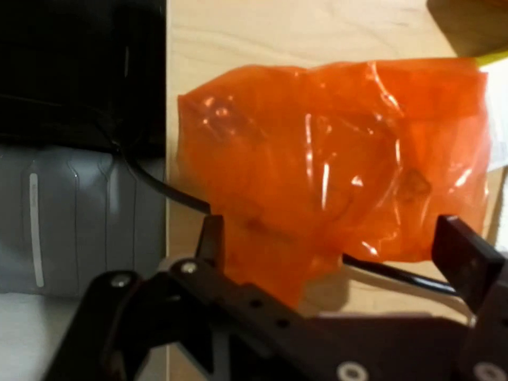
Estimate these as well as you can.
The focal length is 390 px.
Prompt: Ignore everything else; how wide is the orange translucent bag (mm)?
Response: 133 mm.

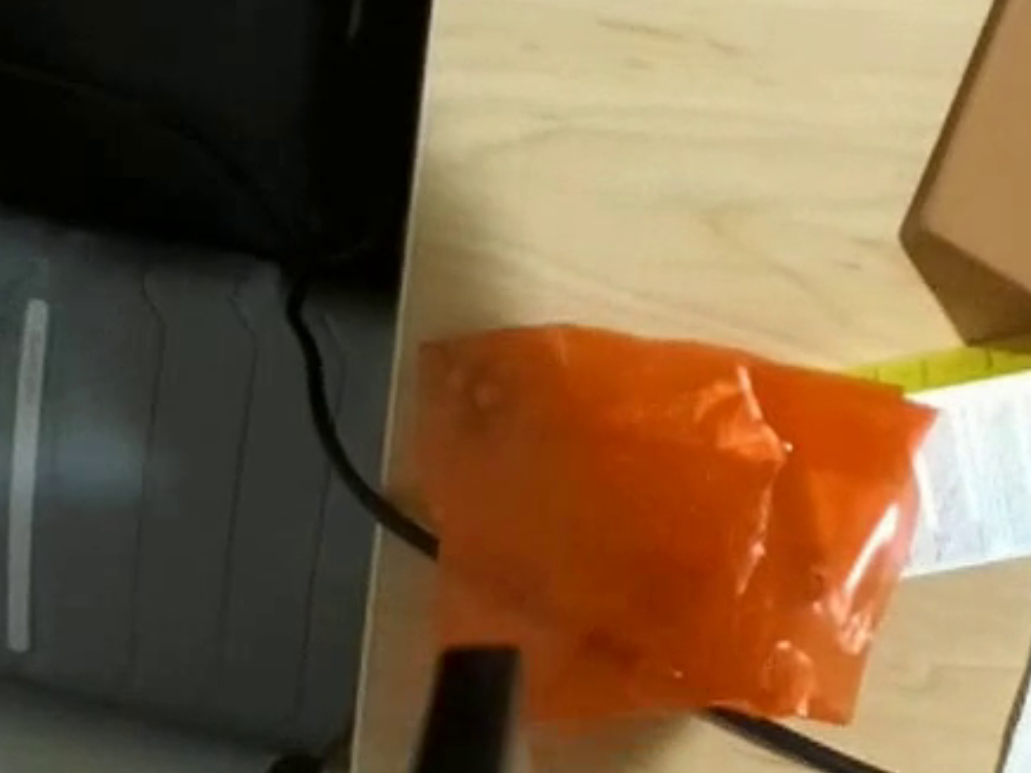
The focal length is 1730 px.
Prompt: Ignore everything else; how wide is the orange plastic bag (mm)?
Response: 97 mm.

